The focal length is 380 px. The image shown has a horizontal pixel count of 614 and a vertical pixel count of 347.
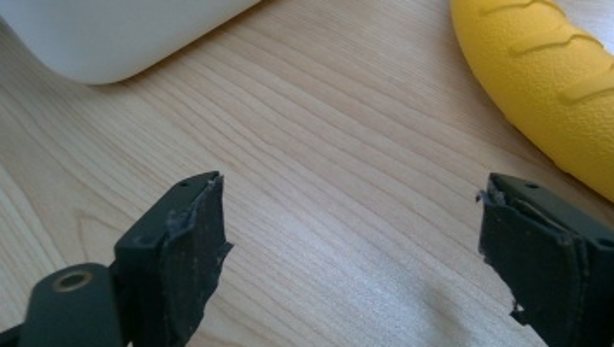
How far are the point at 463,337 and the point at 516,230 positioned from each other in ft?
0.18

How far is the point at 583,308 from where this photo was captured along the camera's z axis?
6.4 centimetres

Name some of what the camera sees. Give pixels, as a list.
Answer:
- yellow ring [576, 80]

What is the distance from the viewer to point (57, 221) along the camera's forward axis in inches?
6.30

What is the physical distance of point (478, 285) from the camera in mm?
128

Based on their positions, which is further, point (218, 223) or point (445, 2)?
point (445, 2)

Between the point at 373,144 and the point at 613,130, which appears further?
the point at 373,144

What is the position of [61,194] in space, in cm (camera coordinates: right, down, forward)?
(-10.8, 0.9, 16.8)

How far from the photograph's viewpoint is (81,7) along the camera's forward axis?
0.535ft

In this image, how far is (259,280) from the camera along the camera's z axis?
0.14 m

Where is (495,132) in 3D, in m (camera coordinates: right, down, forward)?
(0.085, -0.019, 0.165)

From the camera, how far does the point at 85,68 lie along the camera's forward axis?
18.2 cm

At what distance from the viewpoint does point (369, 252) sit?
0.455 ft

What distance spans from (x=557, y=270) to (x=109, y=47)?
0.20 m

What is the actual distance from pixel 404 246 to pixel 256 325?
60mm

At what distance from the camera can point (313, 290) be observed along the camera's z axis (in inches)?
5.23

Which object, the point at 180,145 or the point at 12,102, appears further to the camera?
the point at 12,102

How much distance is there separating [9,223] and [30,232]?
0.038 ft
